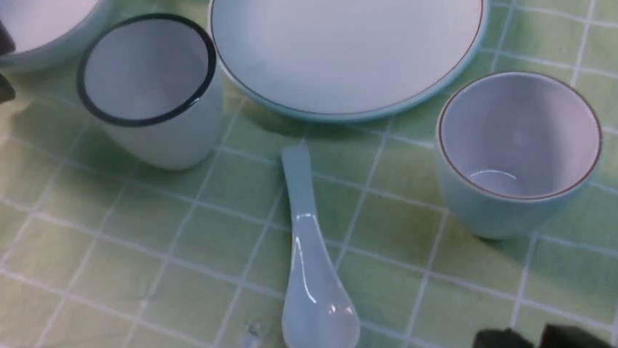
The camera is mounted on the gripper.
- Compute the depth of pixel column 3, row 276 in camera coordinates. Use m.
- 0.388 metres
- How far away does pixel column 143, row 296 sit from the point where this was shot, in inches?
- 14.7 inches
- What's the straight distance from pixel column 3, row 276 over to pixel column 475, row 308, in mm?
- 274 millimetres
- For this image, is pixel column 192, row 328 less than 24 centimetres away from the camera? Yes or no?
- no
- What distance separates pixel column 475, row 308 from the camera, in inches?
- 13.8 inches
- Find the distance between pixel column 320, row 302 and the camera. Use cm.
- 35.2 centimetres
